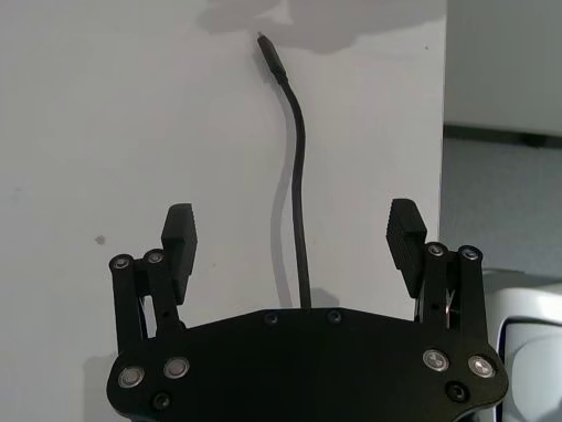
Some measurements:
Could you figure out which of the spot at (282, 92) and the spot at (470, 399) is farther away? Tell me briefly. The spot at (282, 92).
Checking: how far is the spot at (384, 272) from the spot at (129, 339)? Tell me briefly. Just about 139 mm.
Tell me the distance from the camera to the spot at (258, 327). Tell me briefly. The depth is 116 mm.
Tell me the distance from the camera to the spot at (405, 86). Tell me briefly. Roughly 275 mm from the viewpoint.
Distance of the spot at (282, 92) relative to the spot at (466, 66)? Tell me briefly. Estimated: 907 mm.
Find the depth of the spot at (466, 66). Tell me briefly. The spot at (466, 66) sits about 1021 mm away.
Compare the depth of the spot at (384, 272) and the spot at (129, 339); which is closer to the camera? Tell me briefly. Going with the spot at (129, 339).
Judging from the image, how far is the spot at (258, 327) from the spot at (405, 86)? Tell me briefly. They're about 212 mm apart.
